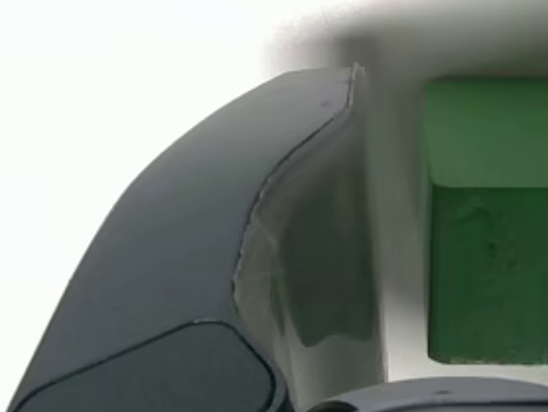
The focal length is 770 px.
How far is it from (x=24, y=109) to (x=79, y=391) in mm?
107

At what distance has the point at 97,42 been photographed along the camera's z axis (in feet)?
0.51

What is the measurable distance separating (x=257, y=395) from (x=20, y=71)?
0.11 metres

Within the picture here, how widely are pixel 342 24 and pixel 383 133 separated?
1.01 inches

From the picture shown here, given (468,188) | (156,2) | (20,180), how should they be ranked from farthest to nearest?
(20,180) → (156,2) → (468,188)

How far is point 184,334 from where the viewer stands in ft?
0.25

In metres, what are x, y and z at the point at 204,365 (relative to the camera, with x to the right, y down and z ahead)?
(-0.006, 0.015, 0.074)

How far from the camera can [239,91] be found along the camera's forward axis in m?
0.16

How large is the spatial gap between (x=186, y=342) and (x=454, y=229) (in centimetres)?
5.8

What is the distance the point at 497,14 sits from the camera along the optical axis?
0.466 feet

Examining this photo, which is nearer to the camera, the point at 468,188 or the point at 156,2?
the point at 468,188

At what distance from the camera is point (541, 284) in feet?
0.41

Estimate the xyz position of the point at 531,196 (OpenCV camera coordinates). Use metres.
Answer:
(0.040, -0.002, 0.116)

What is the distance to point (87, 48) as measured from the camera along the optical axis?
15.8 centimetres

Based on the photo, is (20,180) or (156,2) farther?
(20,180)

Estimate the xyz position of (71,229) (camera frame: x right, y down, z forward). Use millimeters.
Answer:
(-47, 5, 186)

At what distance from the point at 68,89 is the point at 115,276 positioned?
8.8cm

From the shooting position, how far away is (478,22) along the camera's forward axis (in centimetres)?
14.3

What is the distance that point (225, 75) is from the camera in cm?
15.7

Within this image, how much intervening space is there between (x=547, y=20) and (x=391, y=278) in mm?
71

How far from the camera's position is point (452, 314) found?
12.9cm

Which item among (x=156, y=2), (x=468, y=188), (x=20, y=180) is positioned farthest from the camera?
(x=20, y=180)
